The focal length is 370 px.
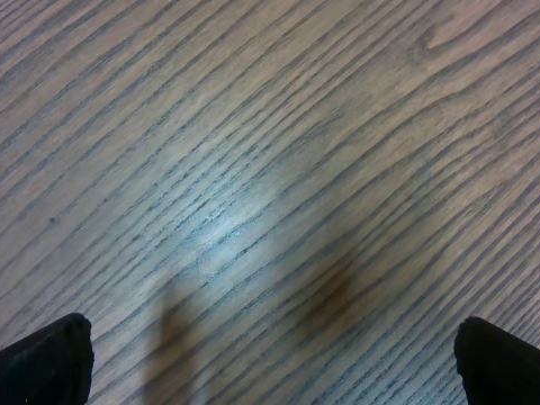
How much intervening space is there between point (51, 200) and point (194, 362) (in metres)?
0.089

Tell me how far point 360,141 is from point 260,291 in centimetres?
7.5

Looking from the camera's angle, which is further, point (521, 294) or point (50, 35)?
point (50, 35)

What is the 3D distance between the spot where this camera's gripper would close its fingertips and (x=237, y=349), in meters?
0.057

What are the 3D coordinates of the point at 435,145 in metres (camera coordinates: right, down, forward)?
(0.070, -0.024, 0.152)

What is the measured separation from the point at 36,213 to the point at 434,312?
0.552 feet

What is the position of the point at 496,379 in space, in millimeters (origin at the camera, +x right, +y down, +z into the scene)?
(49, 38, 76)

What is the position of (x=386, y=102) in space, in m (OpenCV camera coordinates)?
(0.050, -0.043, 0.155)

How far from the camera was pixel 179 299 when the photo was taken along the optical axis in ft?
0.484

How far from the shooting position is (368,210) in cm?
14.9

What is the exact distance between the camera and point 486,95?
0.505 ft

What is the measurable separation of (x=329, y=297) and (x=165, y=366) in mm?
69

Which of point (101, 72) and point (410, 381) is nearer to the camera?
point (410, 381)

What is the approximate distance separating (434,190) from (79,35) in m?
0.169

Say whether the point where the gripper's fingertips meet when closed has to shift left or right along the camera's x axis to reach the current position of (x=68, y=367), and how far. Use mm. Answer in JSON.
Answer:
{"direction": "left", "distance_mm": 49}

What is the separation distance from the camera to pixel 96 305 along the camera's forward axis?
14.8 centimetres

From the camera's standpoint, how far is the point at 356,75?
15.7 centimetres

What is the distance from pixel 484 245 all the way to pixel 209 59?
140mm

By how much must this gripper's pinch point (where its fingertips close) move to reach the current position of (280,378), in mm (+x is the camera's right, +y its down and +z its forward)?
(1, 34, 47)

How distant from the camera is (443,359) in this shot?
141 millimetres

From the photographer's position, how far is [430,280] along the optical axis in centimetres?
14.5

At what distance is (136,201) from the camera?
0.154 m

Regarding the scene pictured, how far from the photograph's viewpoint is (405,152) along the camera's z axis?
0.152 meters

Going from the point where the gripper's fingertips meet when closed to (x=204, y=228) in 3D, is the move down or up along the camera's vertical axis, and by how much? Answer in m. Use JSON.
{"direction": "up", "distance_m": 0.024}
